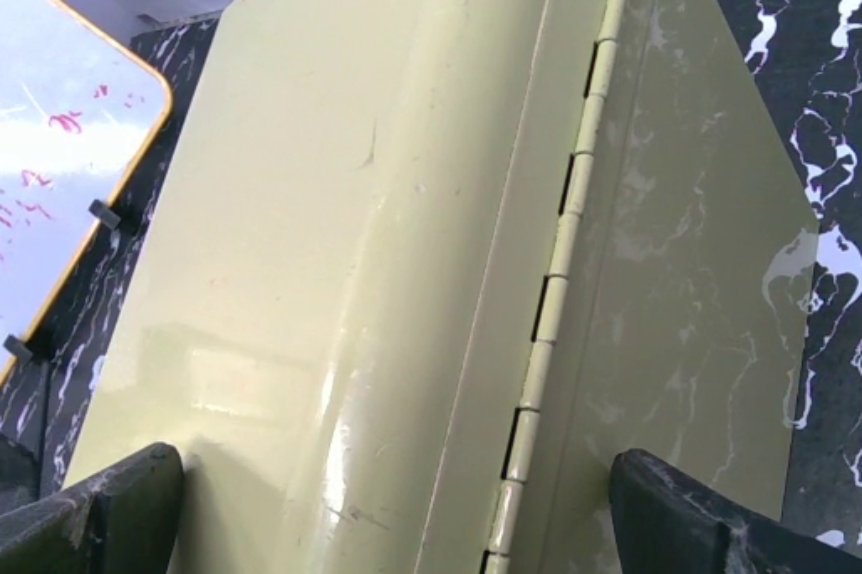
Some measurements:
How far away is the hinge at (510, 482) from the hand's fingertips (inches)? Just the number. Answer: 1.3
